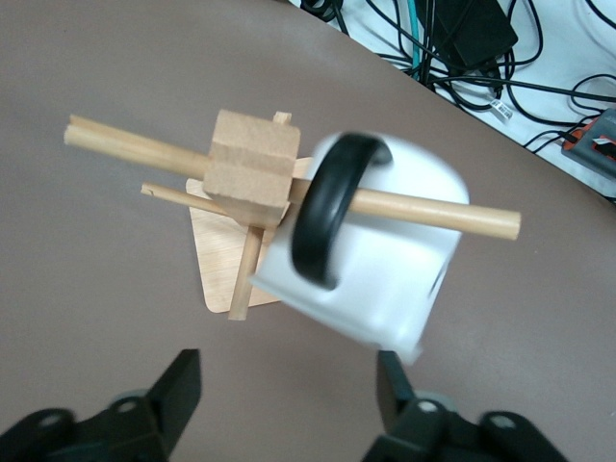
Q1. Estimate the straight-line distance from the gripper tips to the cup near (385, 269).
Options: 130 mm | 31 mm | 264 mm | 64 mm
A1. 64 mm

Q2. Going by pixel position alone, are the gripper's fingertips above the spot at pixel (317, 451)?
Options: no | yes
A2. yes

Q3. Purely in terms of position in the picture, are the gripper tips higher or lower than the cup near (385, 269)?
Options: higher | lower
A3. lower

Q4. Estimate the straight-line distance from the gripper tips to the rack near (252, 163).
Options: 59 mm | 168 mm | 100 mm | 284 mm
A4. 100 mm

